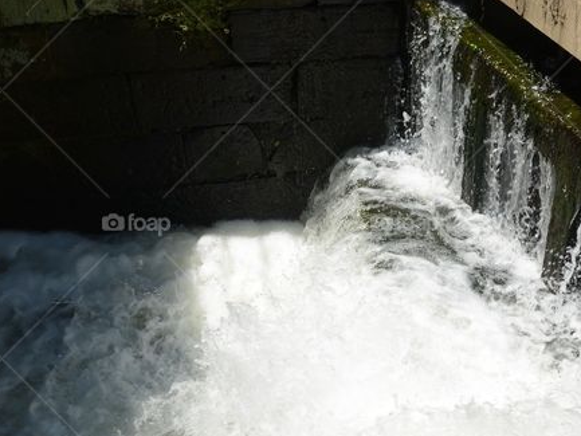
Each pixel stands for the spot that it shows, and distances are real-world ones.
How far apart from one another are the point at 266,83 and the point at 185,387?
215cm

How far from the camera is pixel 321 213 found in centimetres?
626

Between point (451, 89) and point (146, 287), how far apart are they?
2.29 metres

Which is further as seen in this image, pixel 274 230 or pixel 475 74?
pixel 274 230

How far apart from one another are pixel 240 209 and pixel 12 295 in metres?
1.61

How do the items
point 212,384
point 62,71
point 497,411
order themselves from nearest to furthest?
point 497,411
point 212,384
point 62,71

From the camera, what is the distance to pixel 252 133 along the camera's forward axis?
20.7 ft

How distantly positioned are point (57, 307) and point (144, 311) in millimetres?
585

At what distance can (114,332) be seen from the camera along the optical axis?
221 inches

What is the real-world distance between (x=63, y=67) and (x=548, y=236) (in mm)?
3164

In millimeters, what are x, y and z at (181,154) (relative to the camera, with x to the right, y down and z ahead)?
(-723, -422, 6337)

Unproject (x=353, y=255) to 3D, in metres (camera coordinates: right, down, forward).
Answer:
(0.37, 0.22, 5.38)

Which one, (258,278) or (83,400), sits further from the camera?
(258,278)

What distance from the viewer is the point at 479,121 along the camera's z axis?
517cm

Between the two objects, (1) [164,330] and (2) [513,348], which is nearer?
(2) [513,348]

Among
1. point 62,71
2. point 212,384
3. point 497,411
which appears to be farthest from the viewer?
point 62,71

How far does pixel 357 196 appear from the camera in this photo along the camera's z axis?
5870mm

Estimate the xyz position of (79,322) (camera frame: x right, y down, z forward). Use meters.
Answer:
(-1.28, 0.64, 5.76)

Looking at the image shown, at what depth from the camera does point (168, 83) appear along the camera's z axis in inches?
239

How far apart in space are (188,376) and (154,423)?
0.38 metres

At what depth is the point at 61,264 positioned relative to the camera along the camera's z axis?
6262mm

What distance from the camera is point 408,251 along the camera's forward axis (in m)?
5.20

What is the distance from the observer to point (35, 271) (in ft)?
20.4
